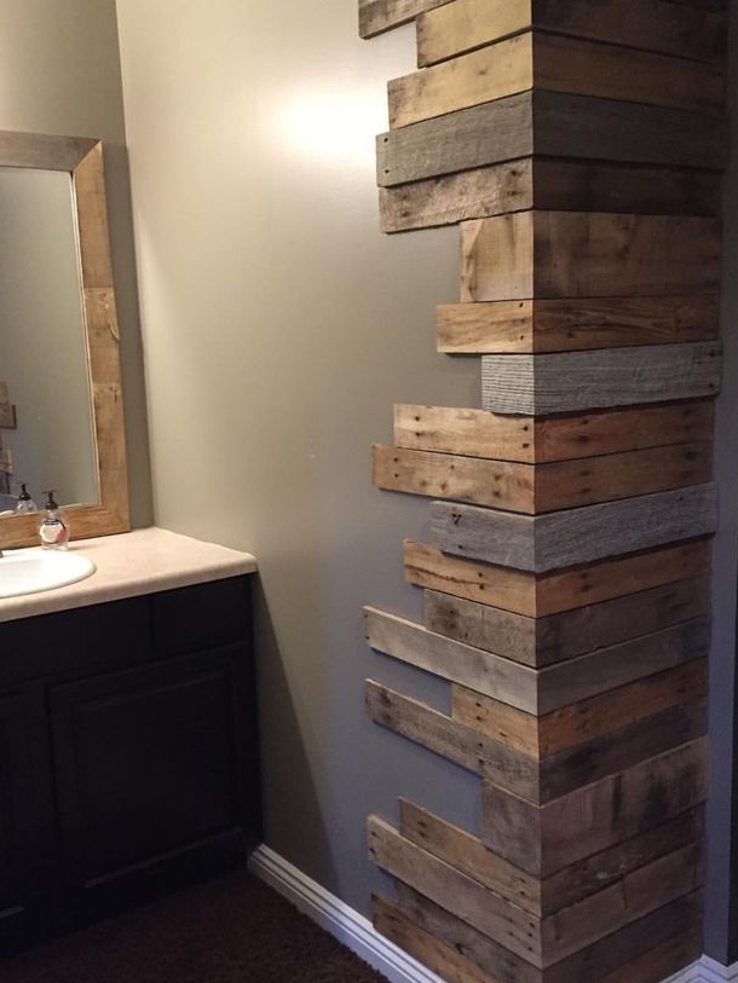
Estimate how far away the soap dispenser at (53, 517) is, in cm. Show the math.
Edge pixels: (52, 491), (52, 549)
Real size ≈ 15.7 cm
Size in the image = 549 − 491 = 58 px
Focal length ≈ 980 px
Distance from the camera = focal length × real size ÷ size in the image = 980 × 15.7 ÷ 58 = 265.3 cm
